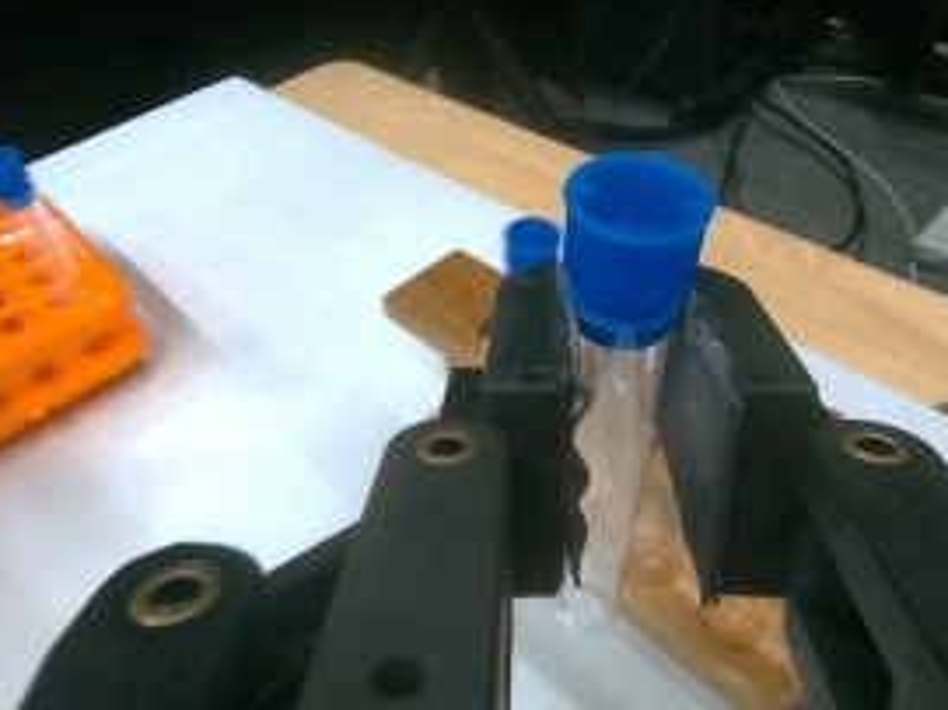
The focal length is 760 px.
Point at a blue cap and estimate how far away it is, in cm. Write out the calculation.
Position in the image: (638, 197)
Edges: (638, 152), (638, 344)
Apparent span = 344 - 152 = 192 px
Physical span ≈ 1.9 cm
Depth = focal length · physical span / apparent span = 760 · 1.9 / 192 = 7.5 cm
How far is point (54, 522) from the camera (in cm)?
29.3
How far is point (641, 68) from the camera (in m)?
1.638
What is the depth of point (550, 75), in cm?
163.1
